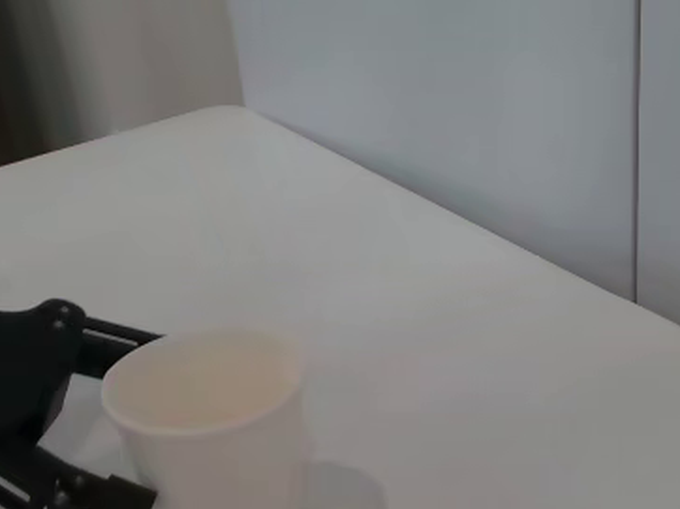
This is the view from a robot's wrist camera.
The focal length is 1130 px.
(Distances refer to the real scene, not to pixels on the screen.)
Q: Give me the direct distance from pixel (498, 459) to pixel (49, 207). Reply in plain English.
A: Estimated: 40.2 cm.
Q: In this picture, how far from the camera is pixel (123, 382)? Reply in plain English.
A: I'd estimate 42.7 cm.
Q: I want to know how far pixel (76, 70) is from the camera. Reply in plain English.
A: I'd say 174.8 cm.
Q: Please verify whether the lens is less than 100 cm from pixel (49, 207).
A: yes
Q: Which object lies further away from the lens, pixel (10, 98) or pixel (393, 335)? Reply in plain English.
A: Pixel (10, 98), by depth.
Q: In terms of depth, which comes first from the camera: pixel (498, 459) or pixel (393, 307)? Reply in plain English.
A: Going with pixel (498, 459).
